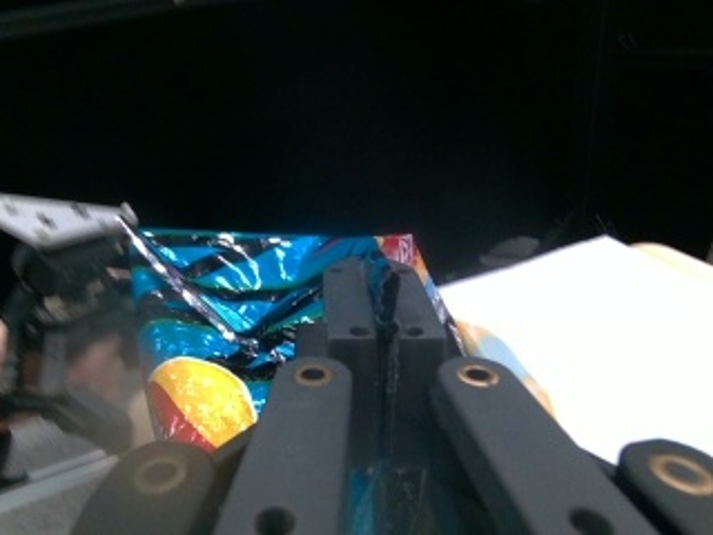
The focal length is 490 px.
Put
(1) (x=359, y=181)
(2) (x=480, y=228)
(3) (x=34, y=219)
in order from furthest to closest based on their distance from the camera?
(2) (x=480, y=228) → (1) (x=359, y=181) → (3) (x=34, y=219)

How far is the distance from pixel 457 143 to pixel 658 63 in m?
0.483

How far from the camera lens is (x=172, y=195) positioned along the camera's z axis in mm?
1147

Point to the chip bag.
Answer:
(230,290)

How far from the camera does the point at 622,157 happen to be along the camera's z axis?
1.322 m

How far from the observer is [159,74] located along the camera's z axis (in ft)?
3.434

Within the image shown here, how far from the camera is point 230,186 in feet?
3.905

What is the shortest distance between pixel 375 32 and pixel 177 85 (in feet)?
1.624

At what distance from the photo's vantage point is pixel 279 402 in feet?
0.211

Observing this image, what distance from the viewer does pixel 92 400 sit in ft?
0.745

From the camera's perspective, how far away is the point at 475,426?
0.062 m

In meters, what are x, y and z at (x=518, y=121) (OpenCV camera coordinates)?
(0.459, -0.419, 1.420)

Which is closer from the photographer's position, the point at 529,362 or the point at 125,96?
the point at 529,362

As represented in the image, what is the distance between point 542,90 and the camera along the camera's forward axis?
1.401 meters

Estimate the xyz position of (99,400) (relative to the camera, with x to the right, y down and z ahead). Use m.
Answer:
(-0.127, 0.065, 0.228)

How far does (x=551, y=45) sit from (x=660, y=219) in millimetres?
549

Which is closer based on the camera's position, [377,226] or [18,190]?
[18,190]

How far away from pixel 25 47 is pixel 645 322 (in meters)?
1.168
